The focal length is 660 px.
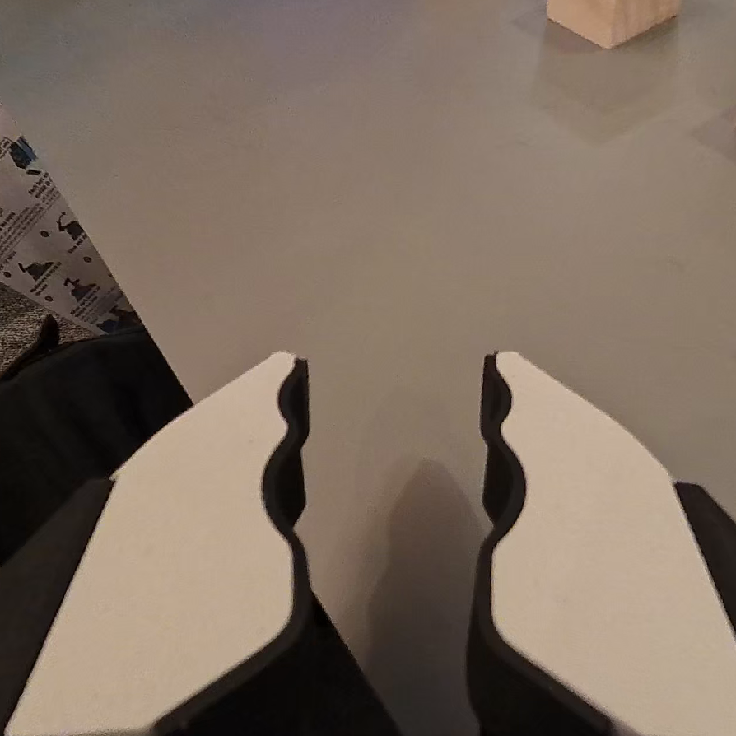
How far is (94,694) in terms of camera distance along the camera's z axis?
65 millimetres

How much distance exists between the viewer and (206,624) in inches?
2.81

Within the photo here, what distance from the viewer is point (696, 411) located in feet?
0.554

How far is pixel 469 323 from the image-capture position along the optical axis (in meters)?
0.201

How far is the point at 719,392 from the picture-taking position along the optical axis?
0.171m

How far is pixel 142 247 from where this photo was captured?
0.817ft

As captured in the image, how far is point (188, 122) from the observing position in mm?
295
